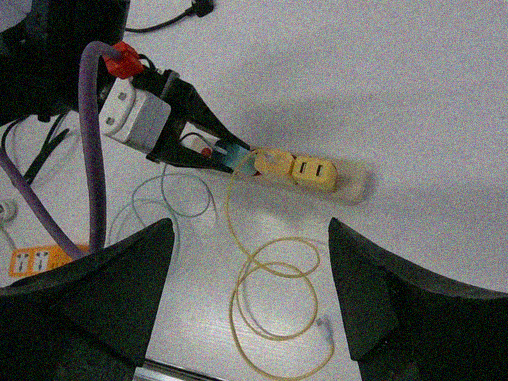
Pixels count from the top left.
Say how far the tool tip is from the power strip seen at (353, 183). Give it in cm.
The power strip seen at (353, 183) is 23.7 centimetres away.
